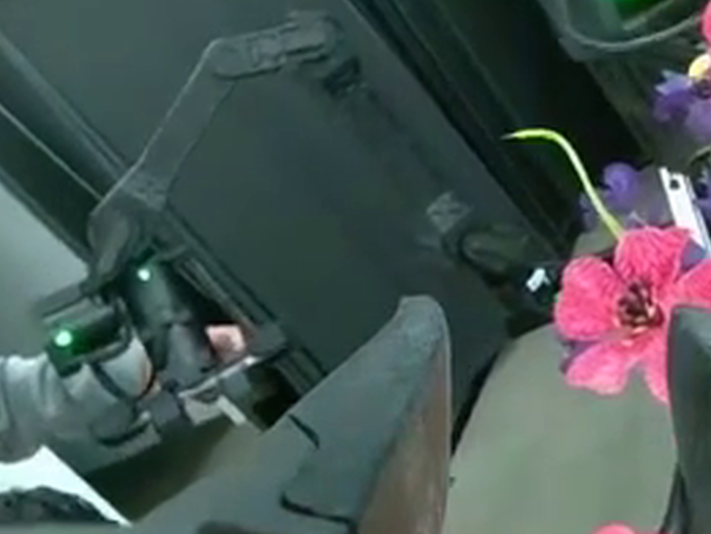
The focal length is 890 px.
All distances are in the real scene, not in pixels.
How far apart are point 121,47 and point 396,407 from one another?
2.565 meters

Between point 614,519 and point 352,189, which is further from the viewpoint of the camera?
point 352,189

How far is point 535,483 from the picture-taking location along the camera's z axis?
2.287 metres

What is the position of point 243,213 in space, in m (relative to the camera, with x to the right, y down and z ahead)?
(-0.309, -0.157, 2.595)

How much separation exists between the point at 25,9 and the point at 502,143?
153.4cm

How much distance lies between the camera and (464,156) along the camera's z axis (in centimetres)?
296.7

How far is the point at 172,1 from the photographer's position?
255.0cm

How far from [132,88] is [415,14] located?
96.5 centimetres

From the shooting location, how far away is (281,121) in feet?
8.693

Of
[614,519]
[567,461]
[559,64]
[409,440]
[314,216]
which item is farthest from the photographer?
[559,64]

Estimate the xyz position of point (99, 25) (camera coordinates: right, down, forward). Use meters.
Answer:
(-0.688, -0.661, 2.466)

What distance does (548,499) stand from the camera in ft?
7.180

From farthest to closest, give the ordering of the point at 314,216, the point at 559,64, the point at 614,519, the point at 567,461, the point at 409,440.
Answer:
the point at 559,64 → the point at 314,216 → the point at 567,461 → the point at 614,519 → the point at 409,440

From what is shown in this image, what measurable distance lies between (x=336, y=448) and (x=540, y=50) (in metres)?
3.147

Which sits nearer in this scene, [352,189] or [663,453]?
[663,453]

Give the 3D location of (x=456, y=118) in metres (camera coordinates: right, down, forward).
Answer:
(0.350, -0.510, 2.977)

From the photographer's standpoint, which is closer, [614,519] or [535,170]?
[614,519]

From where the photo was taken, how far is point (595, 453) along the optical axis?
219.4cm

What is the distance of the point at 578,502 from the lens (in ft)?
6.864

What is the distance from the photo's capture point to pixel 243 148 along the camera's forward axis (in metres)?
2.603

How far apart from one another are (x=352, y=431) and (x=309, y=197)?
102.84 inches

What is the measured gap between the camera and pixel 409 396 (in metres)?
0.080

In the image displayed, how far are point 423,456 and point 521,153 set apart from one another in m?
3.064
